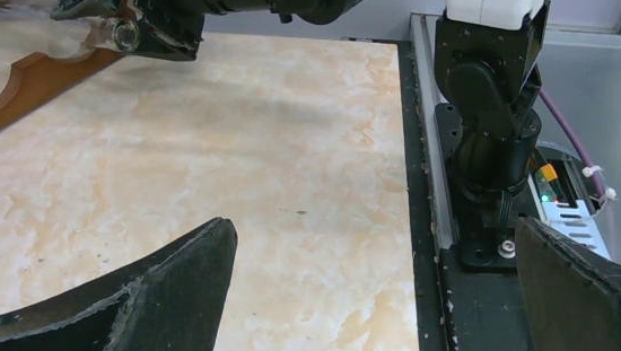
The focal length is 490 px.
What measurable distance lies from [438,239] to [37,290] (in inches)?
10.89

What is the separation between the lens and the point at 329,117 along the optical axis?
0.479 metres

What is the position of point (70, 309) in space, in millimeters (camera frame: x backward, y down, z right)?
(-87, 22, -40)

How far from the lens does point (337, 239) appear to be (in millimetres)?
369

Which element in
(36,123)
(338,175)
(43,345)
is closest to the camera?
(43,345)

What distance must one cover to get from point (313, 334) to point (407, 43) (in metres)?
0.436

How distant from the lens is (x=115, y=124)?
1.548 feet

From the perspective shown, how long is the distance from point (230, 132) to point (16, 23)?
0.339 m

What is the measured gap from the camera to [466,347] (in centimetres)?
30.0

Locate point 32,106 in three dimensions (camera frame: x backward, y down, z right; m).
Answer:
(-0.484, -0.064, -0.255)

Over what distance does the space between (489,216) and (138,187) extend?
279 millimetres

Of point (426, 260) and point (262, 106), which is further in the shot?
point (262, 106)

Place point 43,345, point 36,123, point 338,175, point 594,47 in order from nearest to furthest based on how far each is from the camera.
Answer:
point 43,345 < point 338,175 < point 36,123 < point 594,47

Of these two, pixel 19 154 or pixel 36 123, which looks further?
pixel 36 123

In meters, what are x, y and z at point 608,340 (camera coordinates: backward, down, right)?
(-0.084, 0.031, 0.055)

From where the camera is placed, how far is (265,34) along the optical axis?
25.21 inches

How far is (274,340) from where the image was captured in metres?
0.311

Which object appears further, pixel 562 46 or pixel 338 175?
pixel 562 46

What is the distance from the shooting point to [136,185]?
415 millimetres

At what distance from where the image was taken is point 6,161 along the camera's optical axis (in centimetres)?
43.6

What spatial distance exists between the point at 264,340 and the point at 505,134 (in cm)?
21.0

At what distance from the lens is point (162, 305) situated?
0.105 m

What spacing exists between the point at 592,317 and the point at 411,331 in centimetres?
23.3
